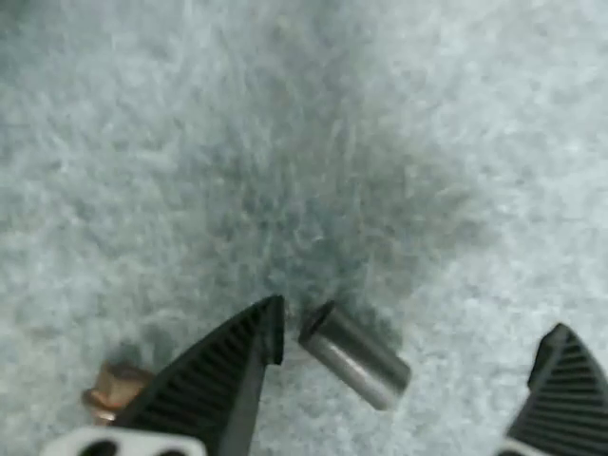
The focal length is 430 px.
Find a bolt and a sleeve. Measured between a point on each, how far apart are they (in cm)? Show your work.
Bolt: pixel (115, 388), depth ≈ 11.4 cm
Sleeve: pixel (353, 354), depth ≈ 12.9 cm
Offset across the image ≈ 6.5 cm
Depth offset = 12.9 - 11.4 = 1.5 cm
Distance = sqrt(offset across the image^2 + depth offset^2) = sqrt(6.5^2 + 1.5^2) = 6.7 cm
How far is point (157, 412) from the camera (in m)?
0.079
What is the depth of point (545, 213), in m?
0.172
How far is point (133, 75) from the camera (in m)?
0.138
